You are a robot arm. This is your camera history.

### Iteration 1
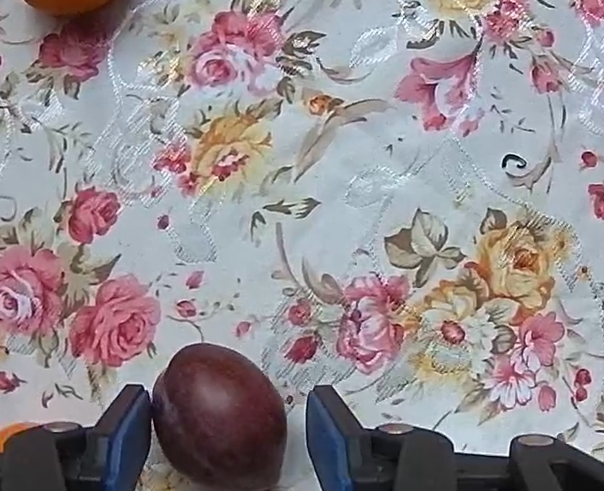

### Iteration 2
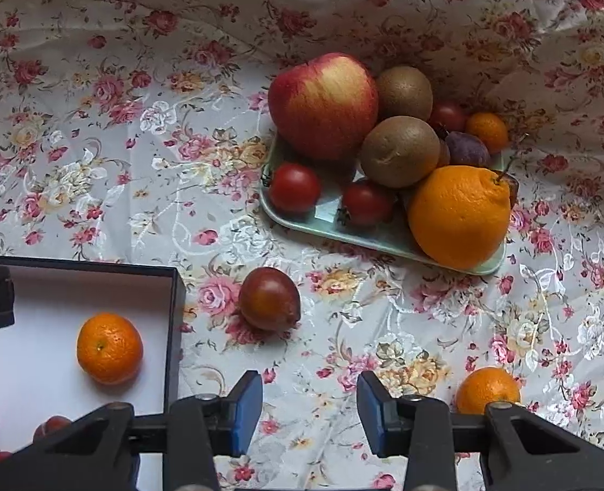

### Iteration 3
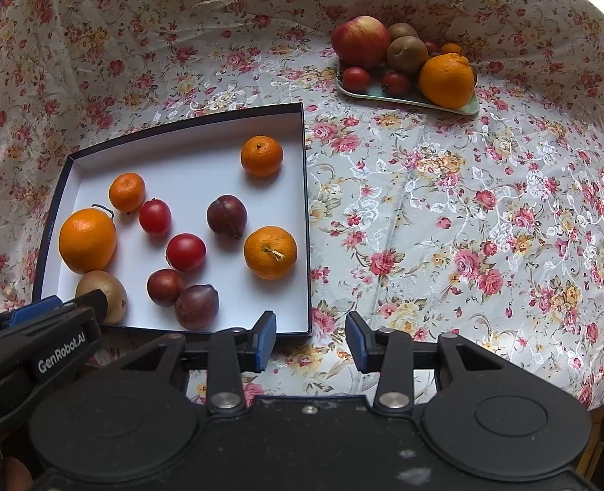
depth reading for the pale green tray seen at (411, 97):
11.6 in.
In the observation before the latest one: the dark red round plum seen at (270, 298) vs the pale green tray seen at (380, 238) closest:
The dark red round plum.
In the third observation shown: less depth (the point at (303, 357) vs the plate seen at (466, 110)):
The point at (303, 357).
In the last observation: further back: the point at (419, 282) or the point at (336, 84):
The point at (336, 84).
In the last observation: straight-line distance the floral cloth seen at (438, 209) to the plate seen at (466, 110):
6.0 in.
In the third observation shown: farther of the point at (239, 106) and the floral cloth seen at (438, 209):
The point at (239, 106).
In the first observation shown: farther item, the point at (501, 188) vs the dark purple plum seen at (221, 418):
The point at (501, 188).
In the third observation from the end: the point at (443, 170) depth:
6.9 in.
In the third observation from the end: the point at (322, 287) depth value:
6.9 in.
